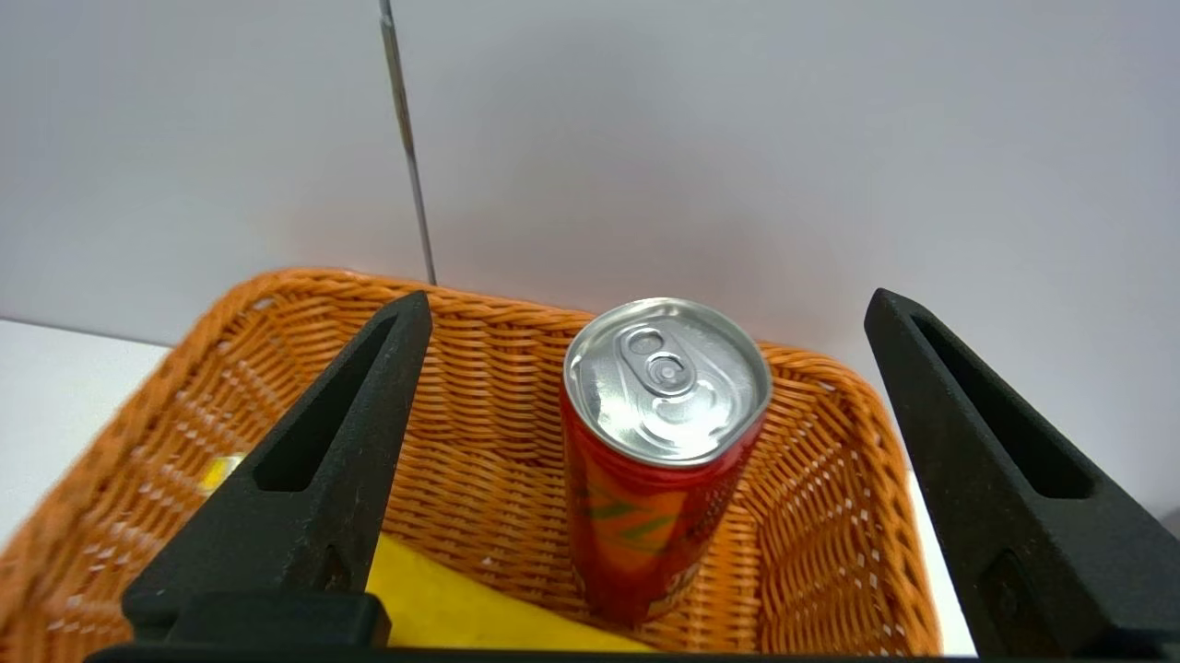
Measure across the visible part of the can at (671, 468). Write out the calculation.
Actual span ~ 5.4 cm
Edges: (562, 421), (731, 494)
Span in the image = sqrt((731 - 562)**2 + (494 - 421)**2) = 184 px
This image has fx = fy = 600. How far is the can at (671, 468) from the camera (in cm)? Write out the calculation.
Distance from the camera = focal length * actual span / span in the image = 600 * 5.4 / 184 = 17.6 cm
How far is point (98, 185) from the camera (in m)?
0.273
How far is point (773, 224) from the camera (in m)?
0.231
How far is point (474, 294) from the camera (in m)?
0.285
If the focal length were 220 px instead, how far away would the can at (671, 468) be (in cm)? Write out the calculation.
Distance from the camera = focal length * actual span / span in the image = 220 * 5.4 / 184 = 6.5 cm
